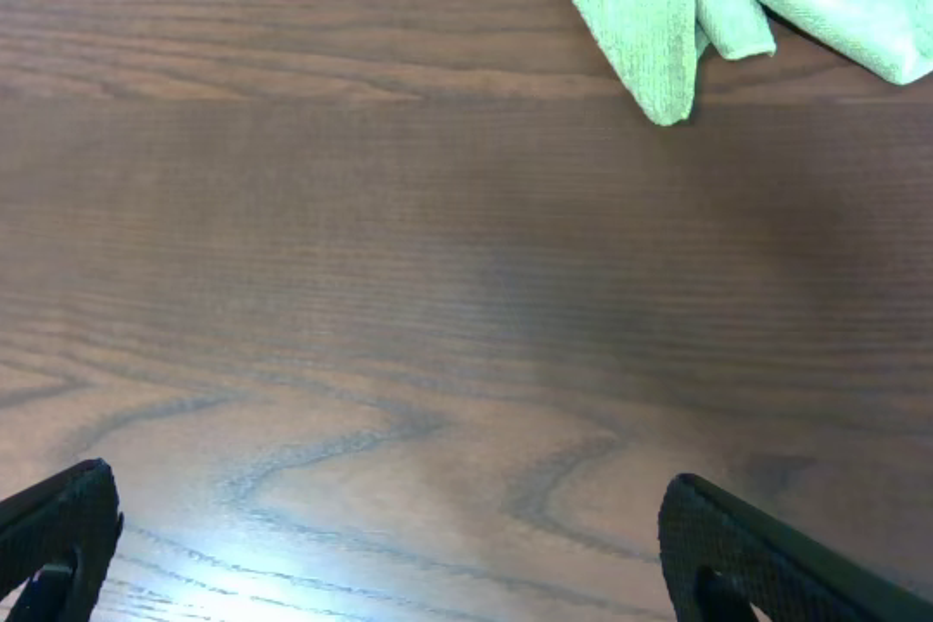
Across and up/down, how far is the cloth near (653, 35) from where the TCP is pointing? Reply in plain English.
Move the gripper 131 mm right and 80 mm up.
Give the along-axis distance from the fingertip plane to the cloth near (653, 35). Reply in plain English.
Around 234 mm forward.
